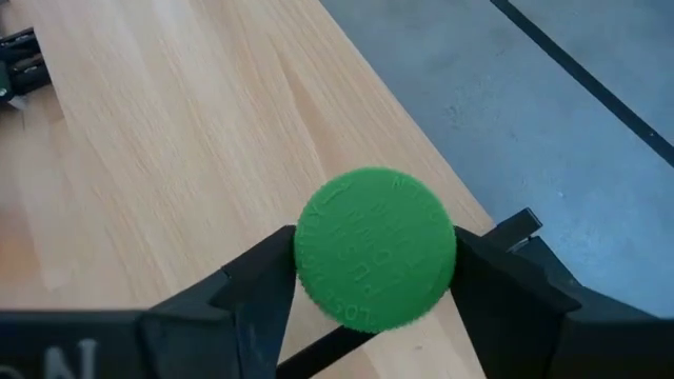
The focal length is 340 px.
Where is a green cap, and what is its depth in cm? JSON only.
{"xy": [375, 238], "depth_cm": 8.8}
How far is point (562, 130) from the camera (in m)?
1.208
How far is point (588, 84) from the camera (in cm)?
128.6
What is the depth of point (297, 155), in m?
0.198
